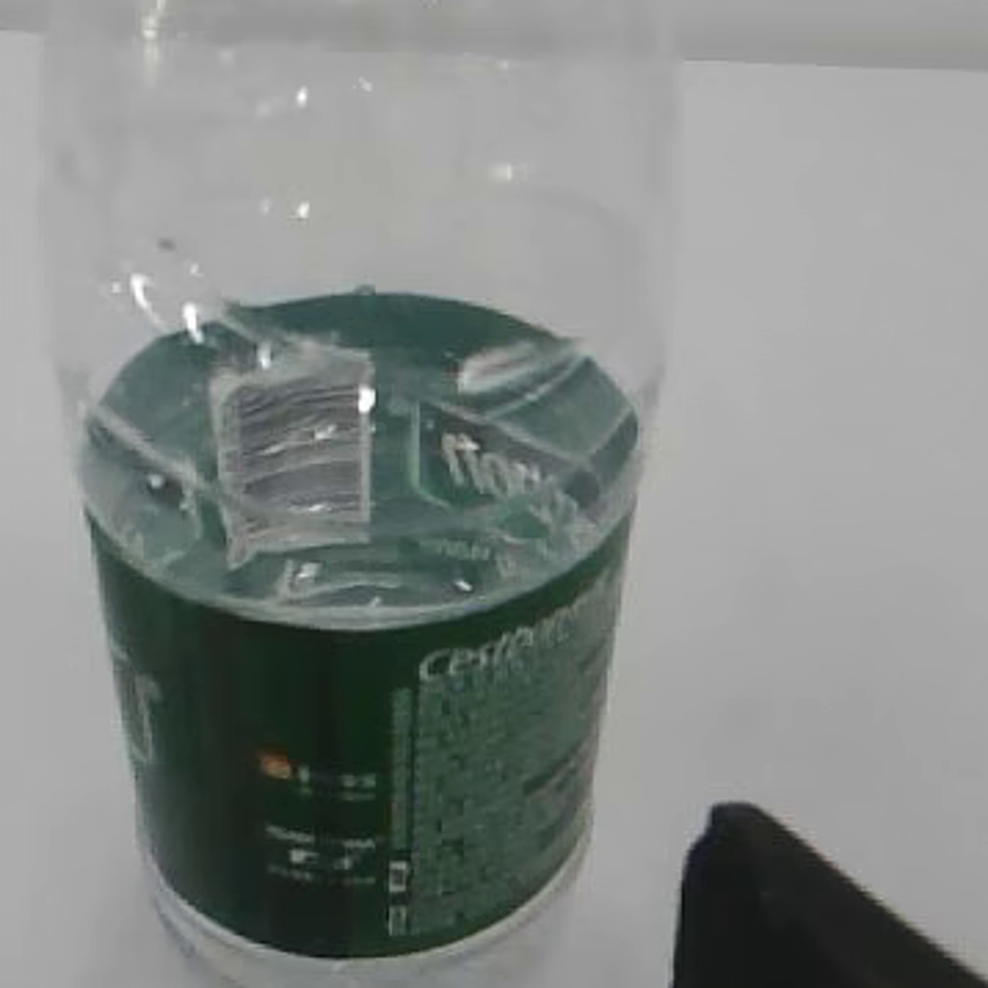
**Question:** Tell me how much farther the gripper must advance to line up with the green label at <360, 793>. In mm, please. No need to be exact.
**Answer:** 16 mm

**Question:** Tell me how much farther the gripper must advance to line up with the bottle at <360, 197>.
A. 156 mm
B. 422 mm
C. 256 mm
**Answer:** C.

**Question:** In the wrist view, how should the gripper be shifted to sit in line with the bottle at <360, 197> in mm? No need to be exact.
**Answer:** right by 14 mm, up by 18 mm

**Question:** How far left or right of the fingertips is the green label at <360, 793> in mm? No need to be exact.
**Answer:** right by 4 mm

